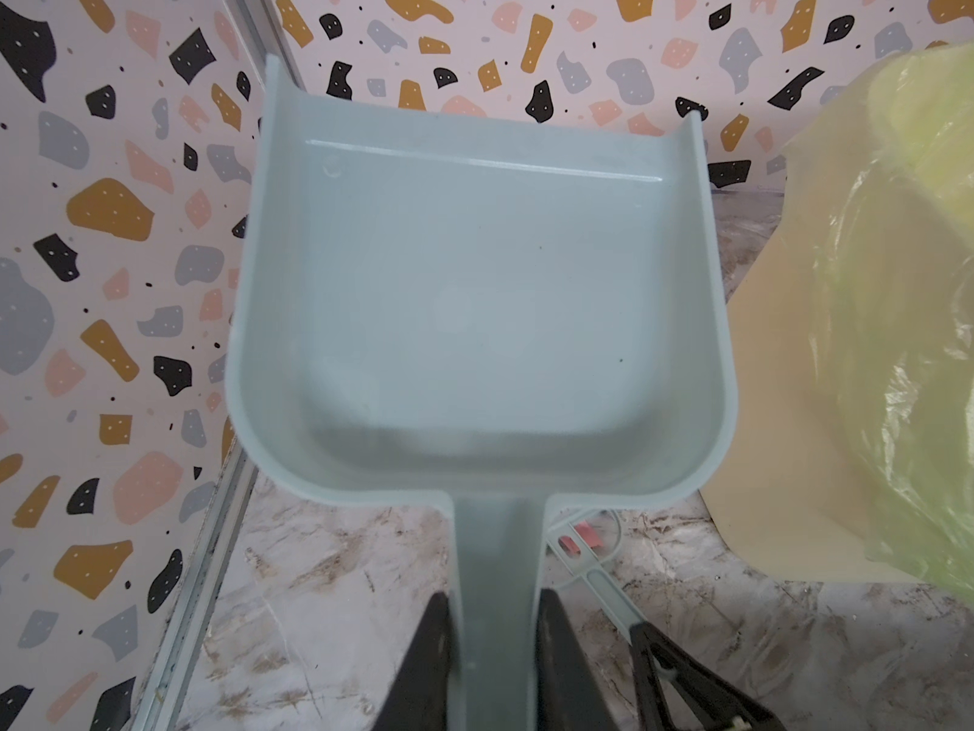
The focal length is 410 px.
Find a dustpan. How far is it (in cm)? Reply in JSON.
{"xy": [481, 356], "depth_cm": 11.9}
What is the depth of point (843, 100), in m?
0.18
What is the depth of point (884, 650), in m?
0.31
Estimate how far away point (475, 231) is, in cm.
12.4
